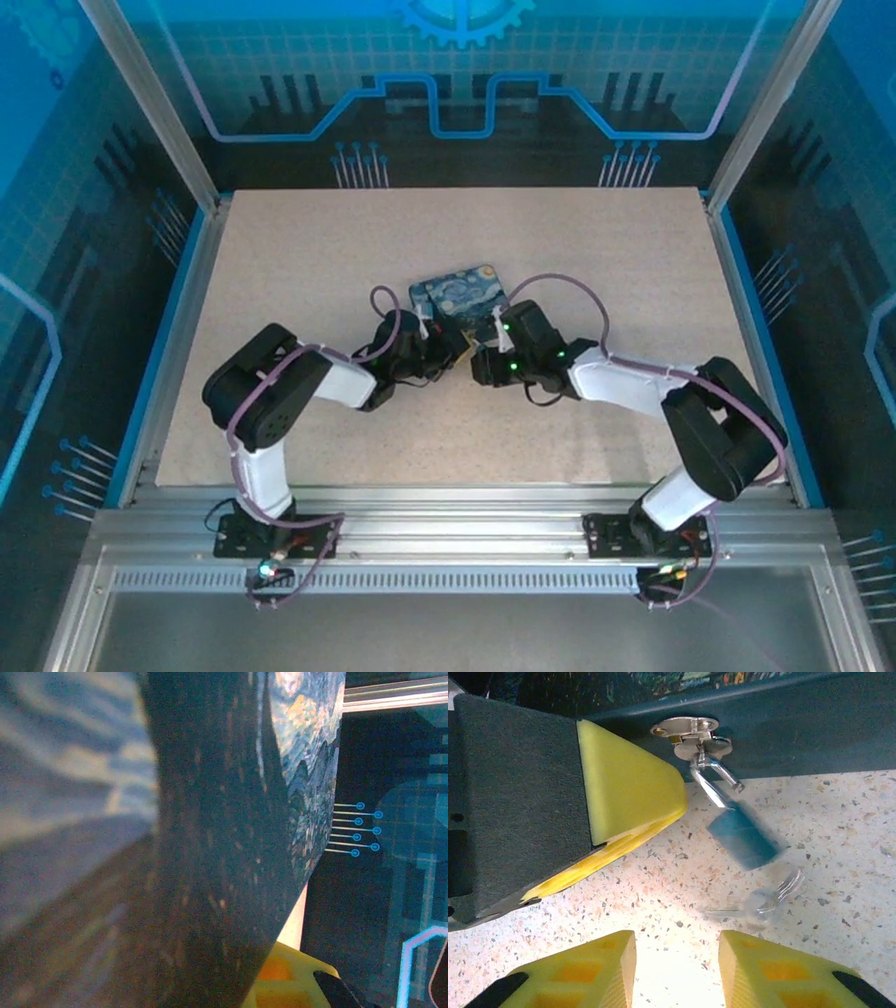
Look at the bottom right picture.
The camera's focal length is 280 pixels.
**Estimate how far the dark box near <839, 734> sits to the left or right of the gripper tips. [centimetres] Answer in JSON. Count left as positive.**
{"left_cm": -5.3}

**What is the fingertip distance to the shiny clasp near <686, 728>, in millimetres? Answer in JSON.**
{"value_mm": 71}

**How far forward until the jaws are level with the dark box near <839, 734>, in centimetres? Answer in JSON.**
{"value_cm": 2.8}

